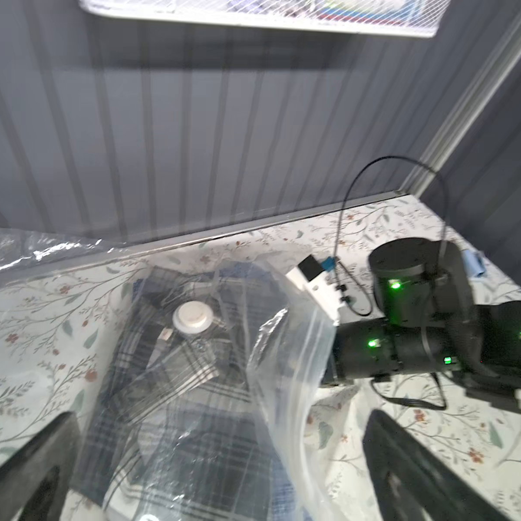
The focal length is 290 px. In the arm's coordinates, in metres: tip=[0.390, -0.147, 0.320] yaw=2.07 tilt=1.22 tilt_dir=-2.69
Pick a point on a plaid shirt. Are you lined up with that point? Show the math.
Plaid shirt: at (198, 478)
Going straight down, the gripper lands at: (191, 506)
Offset right in the picture ≈ 0.007 m
Offset up in the picture ≈ 0.020 m
Picture right, in the arm's axes = (cos(yaw), sin(yaw)) = (cos(2.07), sin(2.07)) = (-0.479, 0.878)
Picture up, in the arm's axes = (-sin(yaw), cos(yaw)) = (-0.878, -0.479)
Move = offset right * picture right + offset up * picture up = 0.007 * (-0.479, 0.878) + 0.020 * (-0.878, -0.479) = (-0.021, -0.003) m
Goal = tip + move = (0.390, -0.147) + (-0.021, -0.003) = (0.369, -0.150) m
Distance to move = sqrt((-0.021)^2 + (-0.003)^2) = 0.021 m
Lined up (within 0.02 m)? 0.021 >= 0.02, so no
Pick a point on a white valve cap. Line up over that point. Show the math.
White valve cap: at (192, 315)
Going straight down, the gripper lands at: (191, 506)
Offset right in the picture ≈ -0.010 m
Offset up in the picture ≈ 0.183 m
Picture right, in the arm's axes = (cos(yaw), sin(yaw)) = (cos(2.07), sin(2.07)) = (-0.479, 0.878)
Picture up, in the arm's axes = (-sin(yaw), cos(yaw)) = (-0.878, -0.479)
Move = offset right * picture right + offset up * picture up = -0.010 * (-0.479, 0.878) + 0.183 * (-0.878, -0.479) = (-0.156, -0.096) m
Goal = tip + move = (0.390, -0.147) + (-0.156, -0.096) = (0.234, -0.243) m
Distance to move = sqrt((-0.156)^2 + (-0.096)^2) = 0.183 m
Lined up before the move (within 0.02 m)? 0.183 >= 0.02, so no
